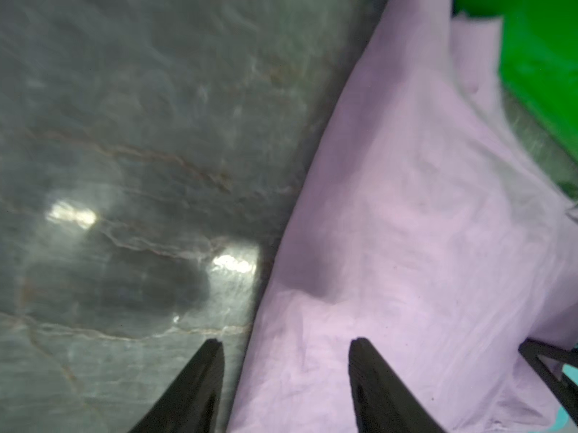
fingertips to the lilac cloth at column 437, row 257 along approach axis - 4.5 centimeters
the lilac cloth sideways distance from gripper - Right: 8.5 centimeters
the lilac cloth vertical offset from gripper line, tool frame - Up: 0.8 centimeters
